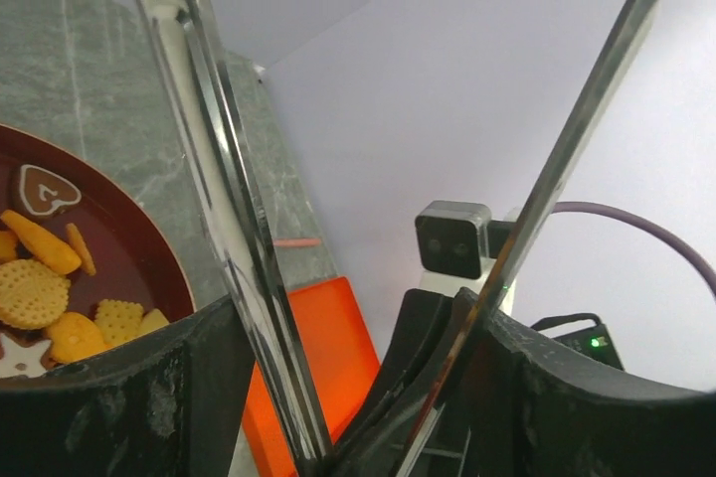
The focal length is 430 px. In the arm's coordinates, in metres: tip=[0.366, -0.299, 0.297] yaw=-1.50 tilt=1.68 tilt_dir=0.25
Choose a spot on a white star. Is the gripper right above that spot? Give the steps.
White star: at (8, 356)
Where the gripper would land: left of the picture
Gap right in the picture ≈ -0.018 m, ignoring height (the point only appears right of the landing spot because of the viewpoint)
Gap up in the picture ≈ 0.051 m
Picture right, in the arm's axes = (cos(yaw), sin(yaw)) = (cos(-1.50), sin(-1.50)) = (0.071, -0.997)
Picture up, in the arm's axes = (-sin(yaw), cos(yaw)) = (0.997, 0.071)
Move = gap right × picture right + gap up × picture up = -0.018 × (0.071, -0.997) + 0.051 × (0.997, 0.071) = (0.050, 0.022) m
Target = tip + move = (0.366, -0.299) + (0.050, 0.022) = (0.416, -0.277) m
Length of the move = √(0.050² + 0.022²) = 0.055 m
Lined up (within 0.02 m)? 0.055 ≥ 0.02, so no
